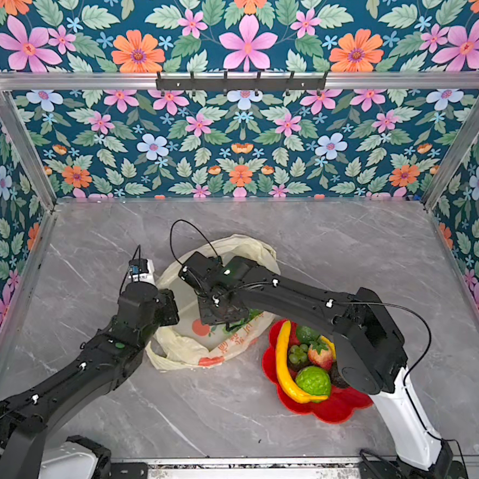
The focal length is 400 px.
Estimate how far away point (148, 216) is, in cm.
119.5
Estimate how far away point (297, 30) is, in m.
0.88
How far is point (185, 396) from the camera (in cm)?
86.7
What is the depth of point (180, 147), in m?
1.12
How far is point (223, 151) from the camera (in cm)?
114.1
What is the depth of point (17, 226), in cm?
110.5
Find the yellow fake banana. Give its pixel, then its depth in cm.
(291, 385), 82.2 cm
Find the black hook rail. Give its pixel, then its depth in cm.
(225, 84), 93.2 cm
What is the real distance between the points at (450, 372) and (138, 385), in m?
0.70
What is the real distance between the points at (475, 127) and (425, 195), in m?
0.27
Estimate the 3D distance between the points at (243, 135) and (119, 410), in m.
0.75
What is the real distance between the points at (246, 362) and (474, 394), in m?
0.50
